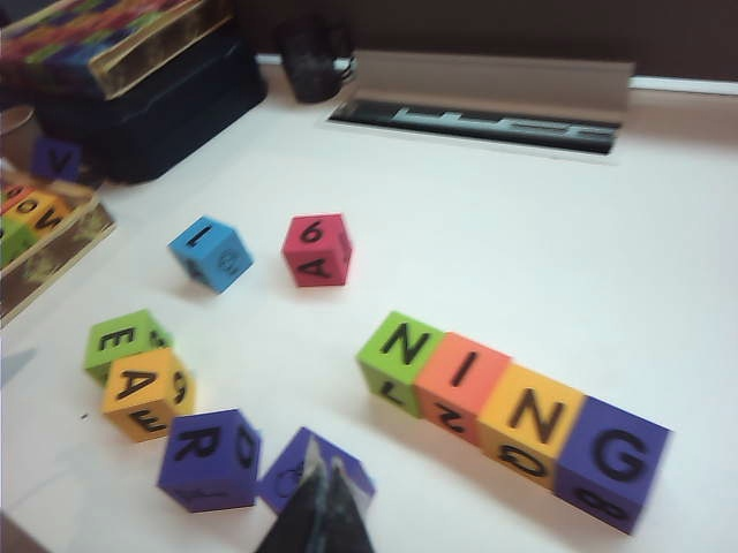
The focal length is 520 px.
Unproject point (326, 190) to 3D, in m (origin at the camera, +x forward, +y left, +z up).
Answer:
(0.627, 0.059, 0.101)

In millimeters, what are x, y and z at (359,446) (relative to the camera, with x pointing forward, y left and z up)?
(397, 13, -130)

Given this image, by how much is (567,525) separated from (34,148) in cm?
70.7

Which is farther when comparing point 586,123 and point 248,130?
point 248,130

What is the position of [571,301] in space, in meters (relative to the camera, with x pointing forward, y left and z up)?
(0.448, -0.167, -0.023)

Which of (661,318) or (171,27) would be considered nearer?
(661,318)

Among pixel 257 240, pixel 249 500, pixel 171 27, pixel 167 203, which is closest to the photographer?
pixel 249 500

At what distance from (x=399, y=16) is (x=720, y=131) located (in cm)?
41.3

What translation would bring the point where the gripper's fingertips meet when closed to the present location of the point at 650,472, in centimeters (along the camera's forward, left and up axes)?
(20.1, -16.4, -7.4)

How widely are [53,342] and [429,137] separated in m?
0.480

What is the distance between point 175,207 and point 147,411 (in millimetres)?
328

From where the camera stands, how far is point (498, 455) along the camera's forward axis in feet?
1.177

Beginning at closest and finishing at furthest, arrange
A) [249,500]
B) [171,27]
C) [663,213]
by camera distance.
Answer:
[249,500] → [663,213] → [171,27]

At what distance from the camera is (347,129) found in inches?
28.00

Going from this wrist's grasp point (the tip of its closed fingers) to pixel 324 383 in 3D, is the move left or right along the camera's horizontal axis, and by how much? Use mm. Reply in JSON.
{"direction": "left", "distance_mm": 34}

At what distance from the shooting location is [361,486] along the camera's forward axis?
13.81 inches

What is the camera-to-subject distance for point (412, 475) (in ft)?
1.228

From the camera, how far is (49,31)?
0.803m

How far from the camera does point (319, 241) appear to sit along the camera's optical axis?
0.489 meters

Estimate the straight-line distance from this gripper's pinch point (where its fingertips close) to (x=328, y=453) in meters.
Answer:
0.261

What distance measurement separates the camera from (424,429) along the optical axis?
39.5cm

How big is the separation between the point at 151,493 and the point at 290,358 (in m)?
0.147

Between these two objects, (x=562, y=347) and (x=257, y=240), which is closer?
(x=562, y=347)

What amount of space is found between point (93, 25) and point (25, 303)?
0.443 metres

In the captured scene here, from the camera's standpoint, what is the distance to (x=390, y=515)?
0.359 meters

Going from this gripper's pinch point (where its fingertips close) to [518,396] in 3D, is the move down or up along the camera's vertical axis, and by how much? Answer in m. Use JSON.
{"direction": "down", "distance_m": 0.042}

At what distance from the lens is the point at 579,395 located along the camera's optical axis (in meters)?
0.335
